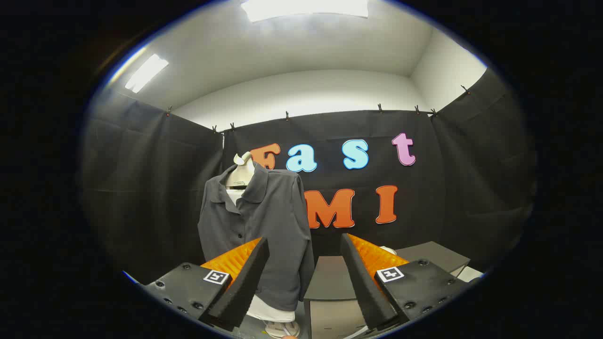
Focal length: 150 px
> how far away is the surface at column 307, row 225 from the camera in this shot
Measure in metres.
Roughly 0.426 metres.
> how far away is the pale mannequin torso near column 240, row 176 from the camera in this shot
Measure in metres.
Roughly 0.526 metres.
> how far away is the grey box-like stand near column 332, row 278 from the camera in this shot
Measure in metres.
Roughly 0.404 metres.
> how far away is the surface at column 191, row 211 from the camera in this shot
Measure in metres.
Roughly 0.857 metres.
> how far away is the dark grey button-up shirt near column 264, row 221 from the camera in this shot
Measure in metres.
Roughly 0.448 metres.
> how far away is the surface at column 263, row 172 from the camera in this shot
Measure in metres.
Roughly 0.497 metres.
